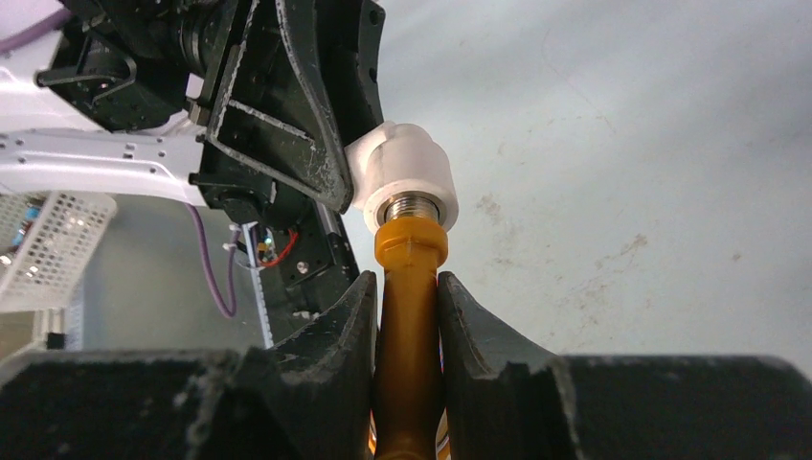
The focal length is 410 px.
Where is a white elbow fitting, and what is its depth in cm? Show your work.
Location: (398, 162)
Opposite edges: (354, 184), (450, 172)
Span in pixels = √((450 − 354)² + (184 − 172)²) = 97 px
Real span ≈ 4.2 cm
Depth = focal length × real span / span in pixels = 410 × 4.2 / 97 = 17.8 cm
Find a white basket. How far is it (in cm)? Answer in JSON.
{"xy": [43, 272], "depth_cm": 64.6}
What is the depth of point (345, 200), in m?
0.178
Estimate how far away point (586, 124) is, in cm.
42.7
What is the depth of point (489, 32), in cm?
51.8
